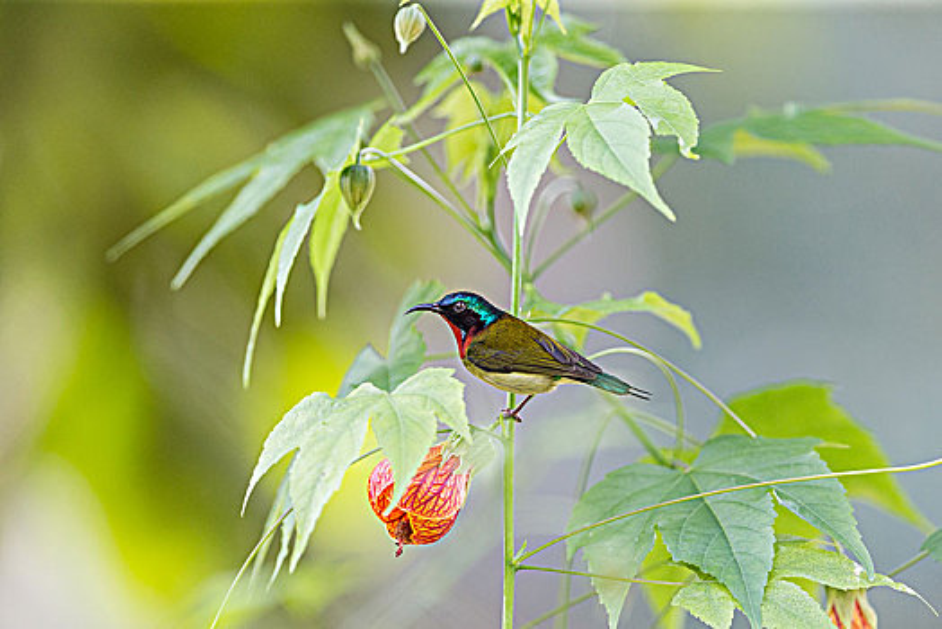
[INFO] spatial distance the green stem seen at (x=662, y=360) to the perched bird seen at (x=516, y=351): 11.4cm
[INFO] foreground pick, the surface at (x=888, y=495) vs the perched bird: The perched bird
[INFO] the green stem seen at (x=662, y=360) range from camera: 62.3cm
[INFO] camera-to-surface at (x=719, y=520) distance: 58.2cm
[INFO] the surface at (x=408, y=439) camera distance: 50.7cm
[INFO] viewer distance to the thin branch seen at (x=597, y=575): 57.5cm
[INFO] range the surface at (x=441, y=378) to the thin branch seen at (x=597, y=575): 10.4cm
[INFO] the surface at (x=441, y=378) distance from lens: 53.1cm
